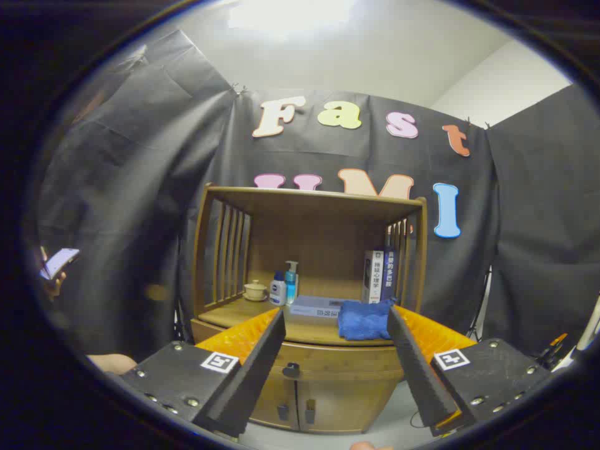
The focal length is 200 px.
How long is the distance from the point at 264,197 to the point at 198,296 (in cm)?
39.6

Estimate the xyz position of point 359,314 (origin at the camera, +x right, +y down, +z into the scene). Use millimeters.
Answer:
(158, 294, 513)

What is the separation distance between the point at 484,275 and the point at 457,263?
0.911ft

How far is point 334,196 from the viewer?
51.1 cm

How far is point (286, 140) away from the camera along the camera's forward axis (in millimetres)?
1317

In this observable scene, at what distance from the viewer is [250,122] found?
1.378 m

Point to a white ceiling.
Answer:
(372, 44)

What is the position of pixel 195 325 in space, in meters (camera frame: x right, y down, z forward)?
(-0.326, 0.324, 0.479)

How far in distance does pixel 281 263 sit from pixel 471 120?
2235mm

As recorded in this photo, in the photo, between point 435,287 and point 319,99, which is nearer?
point 435,287

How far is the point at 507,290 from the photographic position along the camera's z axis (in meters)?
0.659

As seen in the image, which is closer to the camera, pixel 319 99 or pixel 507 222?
pixel 507 222

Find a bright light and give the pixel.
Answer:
(290, 14)

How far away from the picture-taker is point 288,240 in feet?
3.080

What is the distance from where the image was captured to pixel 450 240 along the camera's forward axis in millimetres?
1002

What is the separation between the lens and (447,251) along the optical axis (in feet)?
3.238

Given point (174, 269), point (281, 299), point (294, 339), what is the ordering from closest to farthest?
point (294, 339), point (281, 299), point (174, 269)

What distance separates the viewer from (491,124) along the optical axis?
38.08 inches

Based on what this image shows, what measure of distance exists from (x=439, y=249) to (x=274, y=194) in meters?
1.022
